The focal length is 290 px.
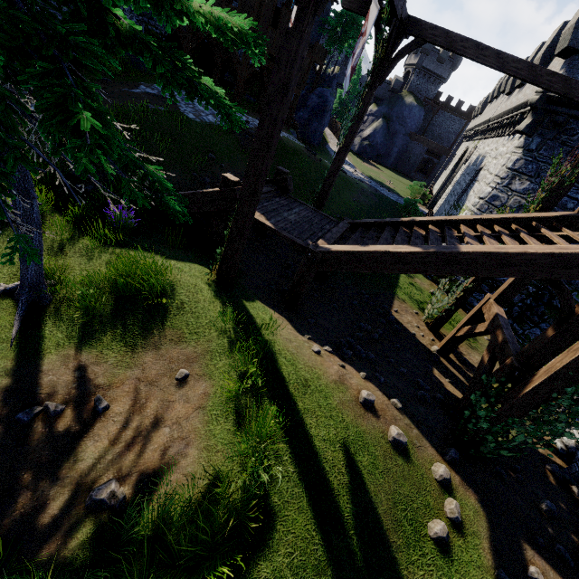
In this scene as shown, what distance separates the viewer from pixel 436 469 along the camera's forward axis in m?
4.99

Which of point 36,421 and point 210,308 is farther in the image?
point 210,308

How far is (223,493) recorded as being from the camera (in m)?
3.33

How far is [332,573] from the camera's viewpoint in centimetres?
343

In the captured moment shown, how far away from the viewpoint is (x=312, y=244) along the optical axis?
6926 mm

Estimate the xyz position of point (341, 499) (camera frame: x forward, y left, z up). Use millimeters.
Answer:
(3973, -714, -2886)

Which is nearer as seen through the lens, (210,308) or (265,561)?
(265,561)

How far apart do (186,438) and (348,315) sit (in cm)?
648

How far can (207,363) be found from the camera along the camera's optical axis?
16.3 ft

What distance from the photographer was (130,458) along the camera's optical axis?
3842mm

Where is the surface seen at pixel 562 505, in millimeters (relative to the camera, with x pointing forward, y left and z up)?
(5820, -5484, -4338)

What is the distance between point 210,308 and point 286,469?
3.13 meters

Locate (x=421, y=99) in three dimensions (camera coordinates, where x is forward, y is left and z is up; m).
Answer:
(47.00, -21.37, 30.77)

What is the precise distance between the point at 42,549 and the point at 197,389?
7.35 ft

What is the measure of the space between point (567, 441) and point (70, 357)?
11.5 m

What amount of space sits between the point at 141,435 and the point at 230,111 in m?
4.50

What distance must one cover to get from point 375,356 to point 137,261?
616 centimetres

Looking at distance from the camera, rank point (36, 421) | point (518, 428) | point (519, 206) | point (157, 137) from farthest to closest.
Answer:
point (519, 206) → point (157, 137) → point (518, 428) → point (36, 421)

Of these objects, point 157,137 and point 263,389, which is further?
point 157,137

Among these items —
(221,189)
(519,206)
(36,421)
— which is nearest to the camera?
(36,421)

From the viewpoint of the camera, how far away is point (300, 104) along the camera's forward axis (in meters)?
33.3

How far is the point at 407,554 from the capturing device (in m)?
3.97

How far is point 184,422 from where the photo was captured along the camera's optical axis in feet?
14.0
